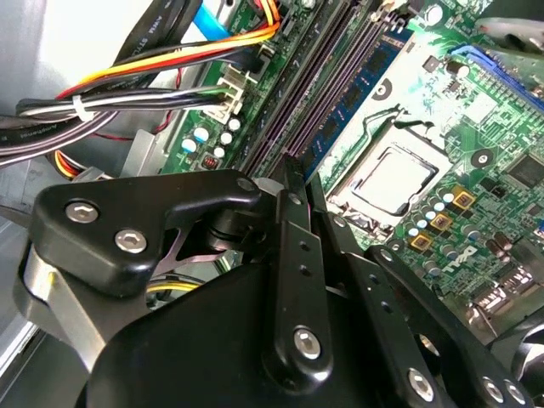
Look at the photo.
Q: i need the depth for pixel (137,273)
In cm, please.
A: 6.9 centimeters
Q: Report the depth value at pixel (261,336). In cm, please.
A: 7.1 centimeters
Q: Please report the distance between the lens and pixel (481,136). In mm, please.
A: 183 millimeters
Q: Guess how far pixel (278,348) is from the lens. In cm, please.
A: 6.2 centimeters
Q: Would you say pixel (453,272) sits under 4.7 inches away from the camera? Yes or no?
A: no
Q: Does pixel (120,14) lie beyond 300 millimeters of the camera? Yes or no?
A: no
